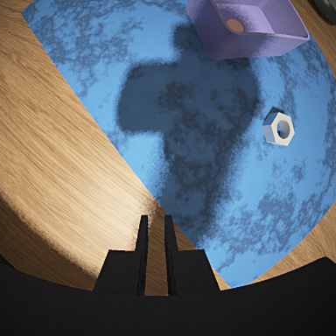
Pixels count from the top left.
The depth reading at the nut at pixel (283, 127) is 0.194 meters.
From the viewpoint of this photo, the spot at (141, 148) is 0.193 meters away.
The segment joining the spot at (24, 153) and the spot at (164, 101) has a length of 0.207 meters.
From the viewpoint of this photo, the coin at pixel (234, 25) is 0.167 meters away.
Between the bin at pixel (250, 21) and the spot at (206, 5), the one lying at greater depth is the bin at pixel (250, 21).
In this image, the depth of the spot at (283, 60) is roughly 0.184 meters.
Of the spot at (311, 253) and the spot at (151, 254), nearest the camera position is the spot at (151, 254).
